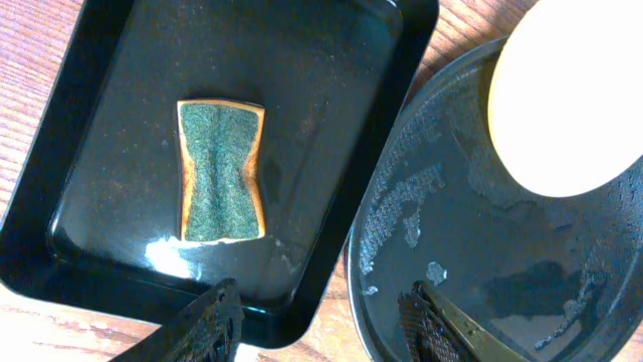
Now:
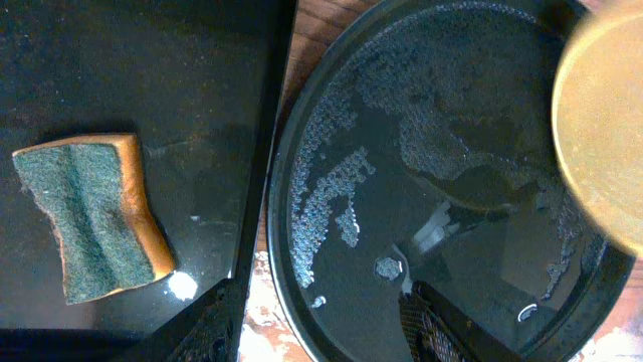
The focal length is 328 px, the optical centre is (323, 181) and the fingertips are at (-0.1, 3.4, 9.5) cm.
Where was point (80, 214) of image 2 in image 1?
[213, 166]
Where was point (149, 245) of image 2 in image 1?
[257, 206]
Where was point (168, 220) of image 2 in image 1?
[267, 190]
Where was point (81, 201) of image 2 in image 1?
[216, 156]
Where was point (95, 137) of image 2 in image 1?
[239, 104]
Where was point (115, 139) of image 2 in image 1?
[256, 109]
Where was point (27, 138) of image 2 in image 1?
[181, 91]
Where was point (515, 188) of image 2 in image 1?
[554, 226]
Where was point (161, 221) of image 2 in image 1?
[261, 189]
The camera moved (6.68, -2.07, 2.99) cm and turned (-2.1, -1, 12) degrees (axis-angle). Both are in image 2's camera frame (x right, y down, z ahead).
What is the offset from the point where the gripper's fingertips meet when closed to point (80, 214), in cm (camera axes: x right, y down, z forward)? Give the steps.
In image 1: (213, 166)
Lens distortion: small
Without the rotation = (213, 166) rotated by (2.1, 1, -12) degrees = (217, 177)
Disparity in x = 217 − 80 = 137 px
Pixels from centre = 217 − 323 = -106 px
Depth = (focal length × move right − pixels from centre × move ahead) ÷ disparity = (328 × 6.68 − (-106) × 2.99) ÷ 137 = (2191.04 − (-316.94)) ÷ 137 = 2507.98 ÷ 137 = 18.3 cm
Right of the camera ≈ -13.8 cm
Down from the camera ≈ 1.9 cm
From the fingertips = (right, down, depth) − fingertips = (-13.8, 1.9, 18.3) − (-0.1, 3.4, 9.5) = (-13.7, -1.5, 8.8) cm
Between the fingers? no
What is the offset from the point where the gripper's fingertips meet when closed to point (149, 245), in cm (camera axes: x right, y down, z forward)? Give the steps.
In image 1: (257, 206)
Lens distortion: small
Without the rotation = (257, 206) rotated by (2.1, 1, -12) degrees = (268, 206)
Disparity in x = 268 − 149 = 119 px
Pixels from centre = 268 − 323 = -55 px
Depth = (focal length × move right − pixels from centre × move ahead) ÷ disparity = (328 × 6.68 − (-55) × 2.99) ÷ 119 = (2191.04 − (-164.45)) ÷ 119 = 2355.49 ÷ 119 = 19.8 cm
Right of the camera ≈ -10.7 cm
Down from the camera ≈ 3.9 cm
From the fingertips = (right, down, depth) − fingertips = (-10.7, 3.9, 19.8) − (-0.1, 3.4, 9.5) = (-10.6, 0.5, 10.3) cm
Between the fingers? no
